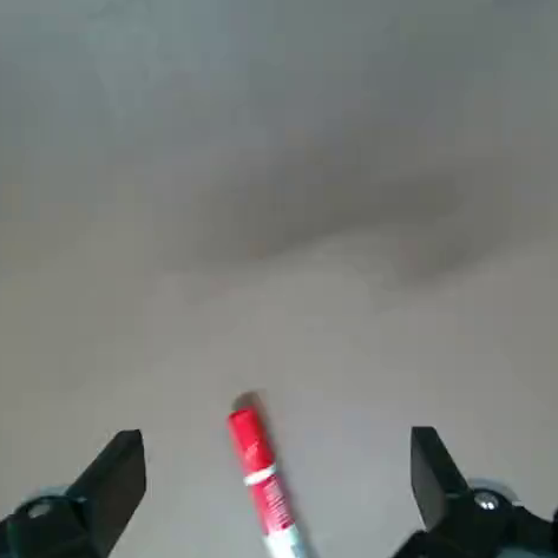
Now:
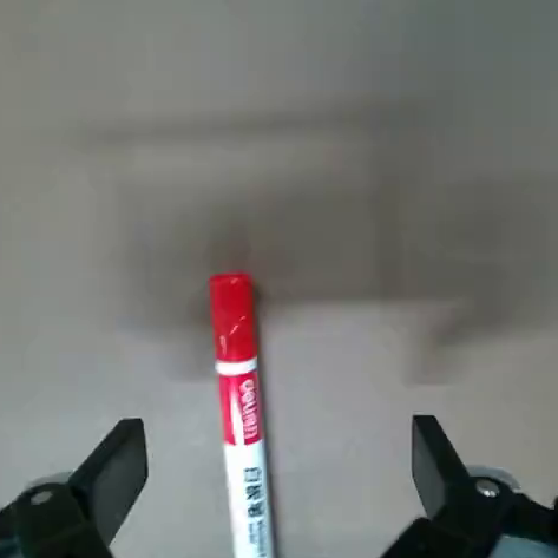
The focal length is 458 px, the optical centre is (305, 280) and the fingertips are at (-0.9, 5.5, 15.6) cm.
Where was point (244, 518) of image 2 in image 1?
out of view
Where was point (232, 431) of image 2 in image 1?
[268, 525]
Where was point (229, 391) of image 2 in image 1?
[259, 495]
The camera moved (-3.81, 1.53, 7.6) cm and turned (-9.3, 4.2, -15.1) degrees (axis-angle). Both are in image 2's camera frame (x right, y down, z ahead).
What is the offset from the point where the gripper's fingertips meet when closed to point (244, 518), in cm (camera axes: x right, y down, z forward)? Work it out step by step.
Same point in image 1: out of view, so can't triangulate
Estimated depth ~ 17.5 cm
Right of the camera = (x - centre x) * depth / focal length = (244 - 305) * 17.5 / 458 = -2.3 cm
Down from the camera = (y - centre y) * depth / focal length = (518 - 280) * 17.5 / 458 = 9.1 cm
Offset = (right, down, depth) - fingertips = (-2.3, 9.1, 17.5) - (-0.9, 5.5, 15.6) = (-1.4, 3.6, 1.9) cm
Between the fingers? no
